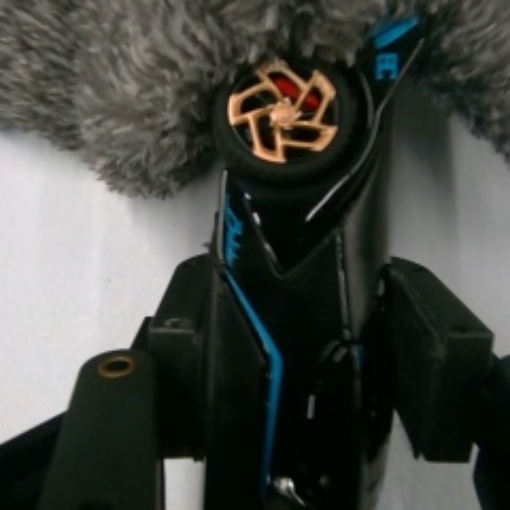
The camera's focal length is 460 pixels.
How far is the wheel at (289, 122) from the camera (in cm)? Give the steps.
Physical span ~ 1.9 cm
Edge pixels: (213, 122), (358, 122)
Span in pixels = 358 - 213 = 145 px
Depth = focal length * physical span / span in pixels = 460 * 1.9 / 145 = 6.0 cm
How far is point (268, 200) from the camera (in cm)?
6.0
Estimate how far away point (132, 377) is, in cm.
6.4
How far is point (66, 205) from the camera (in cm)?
13.6
